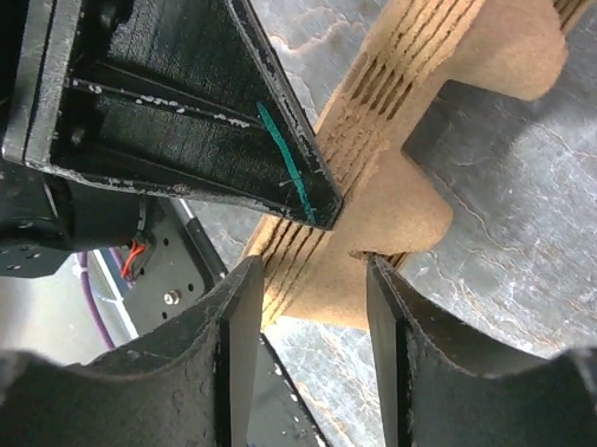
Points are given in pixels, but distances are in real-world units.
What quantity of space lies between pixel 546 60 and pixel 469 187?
87 mm

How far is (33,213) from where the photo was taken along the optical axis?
267mm

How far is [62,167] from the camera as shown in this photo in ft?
0.367

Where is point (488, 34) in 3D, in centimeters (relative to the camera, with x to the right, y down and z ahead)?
(5.7, -5.7, 13.3)

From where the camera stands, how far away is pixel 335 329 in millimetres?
278

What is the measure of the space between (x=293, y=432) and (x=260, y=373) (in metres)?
0.043

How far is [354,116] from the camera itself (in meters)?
0.145

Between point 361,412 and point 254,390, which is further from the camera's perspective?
point 254,390

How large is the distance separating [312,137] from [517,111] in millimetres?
124

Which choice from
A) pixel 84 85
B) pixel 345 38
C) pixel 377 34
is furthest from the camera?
pixel 345 38

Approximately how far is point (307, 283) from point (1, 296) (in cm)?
52.3

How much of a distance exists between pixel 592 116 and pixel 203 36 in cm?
16.6

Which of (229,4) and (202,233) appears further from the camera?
(202,233)

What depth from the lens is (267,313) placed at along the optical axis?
160mm

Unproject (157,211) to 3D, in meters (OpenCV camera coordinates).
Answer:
(-0.105, -0.010, 0.353)

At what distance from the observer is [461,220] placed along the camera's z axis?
22.6 cm

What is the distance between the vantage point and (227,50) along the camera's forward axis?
0.375 feet

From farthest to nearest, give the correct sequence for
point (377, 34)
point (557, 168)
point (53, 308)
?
point (53, 308) > point (557, 168) > point (377, 34)

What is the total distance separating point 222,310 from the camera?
0.327 ft

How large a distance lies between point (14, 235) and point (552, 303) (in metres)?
0.281

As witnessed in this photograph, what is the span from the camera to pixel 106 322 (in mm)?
422

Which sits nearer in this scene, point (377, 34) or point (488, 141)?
point (377, 34)

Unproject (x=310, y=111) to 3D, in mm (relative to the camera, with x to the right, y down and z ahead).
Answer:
(7, -67, 273)
